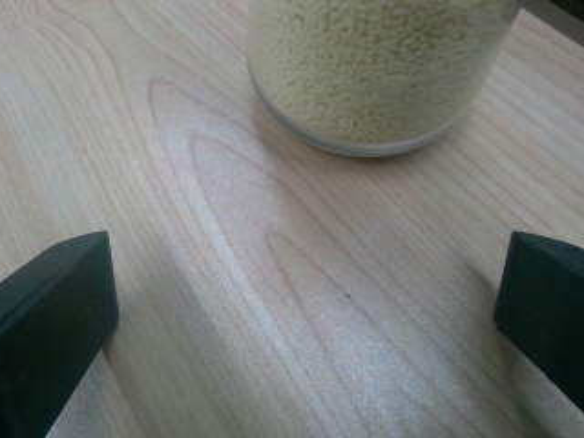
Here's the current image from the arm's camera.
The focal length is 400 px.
estimated depth of the spot at x=223, y=287: 8.0 centimeters
the spot at x=354, y=261 distance to camera: 8.3 centimeters
the spot at x=219, y=385 depth estimate: 7.1 centimeters
